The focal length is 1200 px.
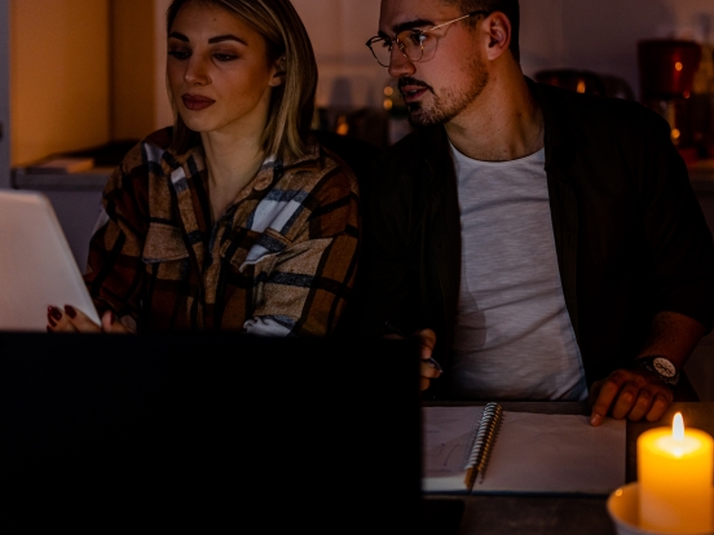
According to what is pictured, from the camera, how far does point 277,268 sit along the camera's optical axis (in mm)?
1778

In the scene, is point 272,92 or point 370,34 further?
point 370,34

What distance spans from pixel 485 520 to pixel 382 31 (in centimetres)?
102

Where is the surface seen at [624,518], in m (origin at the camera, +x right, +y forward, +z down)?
(0.22, 1.00, 0.21)

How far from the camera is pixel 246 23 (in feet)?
6.27

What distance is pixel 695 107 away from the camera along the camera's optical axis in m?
3.22

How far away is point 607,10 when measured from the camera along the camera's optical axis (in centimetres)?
332

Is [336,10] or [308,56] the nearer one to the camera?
[308,56]

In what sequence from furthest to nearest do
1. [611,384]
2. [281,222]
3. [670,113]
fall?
[670,113], [281,222], [611,384]

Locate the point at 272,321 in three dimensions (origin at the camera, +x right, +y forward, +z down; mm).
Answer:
(-121, 1737, 77)

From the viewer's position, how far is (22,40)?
298cm

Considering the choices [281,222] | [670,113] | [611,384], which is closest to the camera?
[611,384]

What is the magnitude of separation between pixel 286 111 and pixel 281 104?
2 centimetres

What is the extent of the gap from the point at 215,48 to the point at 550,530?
1.08m

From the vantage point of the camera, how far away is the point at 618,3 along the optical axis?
3317mm

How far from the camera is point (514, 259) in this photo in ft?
6.17

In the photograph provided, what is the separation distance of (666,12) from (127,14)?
1535mm

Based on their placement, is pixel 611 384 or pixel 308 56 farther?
pixel 308 56

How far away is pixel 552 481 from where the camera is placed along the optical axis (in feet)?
3.91

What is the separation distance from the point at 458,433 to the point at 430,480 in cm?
15

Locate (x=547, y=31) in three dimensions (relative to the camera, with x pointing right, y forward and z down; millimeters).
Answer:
(533, 3340, -659)

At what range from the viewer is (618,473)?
1.21 metres

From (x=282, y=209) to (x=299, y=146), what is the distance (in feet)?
0.45
